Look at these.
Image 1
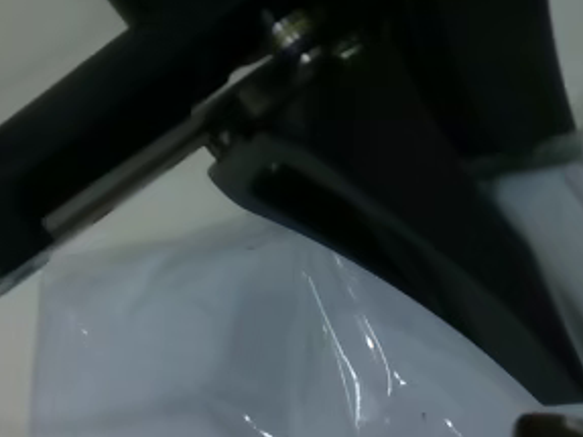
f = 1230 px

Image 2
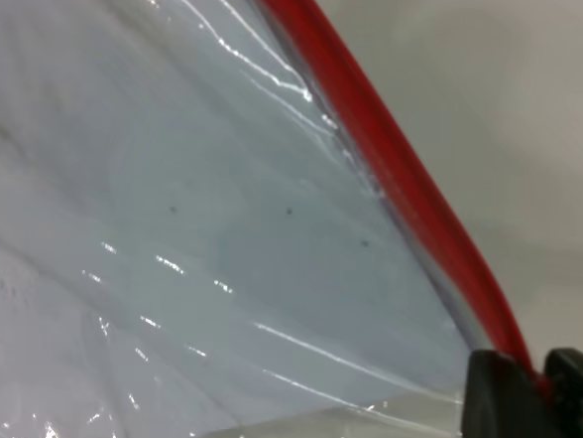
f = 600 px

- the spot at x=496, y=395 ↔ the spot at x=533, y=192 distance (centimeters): 9.9
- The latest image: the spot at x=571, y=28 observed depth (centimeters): 20.4
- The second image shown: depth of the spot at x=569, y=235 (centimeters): 17.7
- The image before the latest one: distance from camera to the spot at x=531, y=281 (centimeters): 20.9
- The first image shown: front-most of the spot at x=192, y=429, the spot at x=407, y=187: spot at x=407, y=187
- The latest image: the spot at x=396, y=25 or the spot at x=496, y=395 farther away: spot at x=396, y=25
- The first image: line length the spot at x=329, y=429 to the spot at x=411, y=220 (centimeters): 14.3
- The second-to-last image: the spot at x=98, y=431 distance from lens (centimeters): 34.7
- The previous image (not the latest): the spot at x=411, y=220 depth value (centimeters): 19.7
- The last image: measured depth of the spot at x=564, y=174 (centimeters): 18.4
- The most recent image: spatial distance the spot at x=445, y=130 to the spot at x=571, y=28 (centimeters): 5.3
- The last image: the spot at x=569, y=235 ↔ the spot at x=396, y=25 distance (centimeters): 10.3
